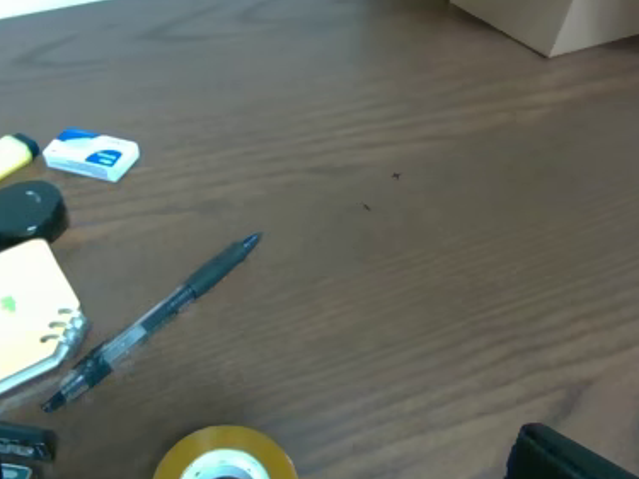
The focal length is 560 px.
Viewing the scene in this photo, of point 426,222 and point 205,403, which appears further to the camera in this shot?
point 426,222

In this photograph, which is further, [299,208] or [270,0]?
[270,0]

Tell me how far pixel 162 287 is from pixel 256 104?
0.188m

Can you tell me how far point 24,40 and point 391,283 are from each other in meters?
0.412

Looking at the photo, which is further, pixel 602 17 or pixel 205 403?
pixel 602 17

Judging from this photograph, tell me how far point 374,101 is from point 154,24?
0.233 meters

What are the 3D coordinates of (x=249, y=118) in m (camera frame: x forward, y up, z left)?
(0.406, 0.089, 0.052)

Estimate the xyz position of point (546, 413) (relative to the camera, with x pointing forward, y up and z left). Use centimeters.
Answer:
(25.3, -7.6, -9.8)

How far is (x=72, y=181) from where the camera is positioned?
1.121 ft

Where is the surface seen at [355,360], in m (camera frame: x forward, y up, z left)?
(0.265, -0.057, -0.016)

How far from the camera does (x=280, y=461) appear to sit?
0.683ft

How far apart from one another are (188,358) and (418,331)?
11.3cm

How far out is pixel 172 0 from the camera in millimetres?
552

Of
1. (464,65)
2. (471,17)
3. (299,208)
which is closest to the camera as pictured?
(299,208)

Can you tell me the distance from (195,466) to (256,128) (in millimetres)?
255

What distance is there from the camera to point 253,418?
0.238m

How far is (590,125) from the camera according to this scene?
42.5cm

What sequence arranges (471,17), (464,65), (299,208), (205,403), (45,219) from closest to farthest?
(205,403) → (45,219) → (299,208) → (464,65) → (471,17)

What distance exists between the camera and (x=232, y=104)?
1.372ft

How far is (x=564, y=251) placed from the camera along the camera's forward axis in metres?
0.329

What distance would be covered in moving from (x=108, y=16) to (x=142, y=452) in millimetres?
451

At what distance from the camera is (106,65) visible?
17.79 inches

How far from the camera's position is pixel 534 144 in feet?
1.327
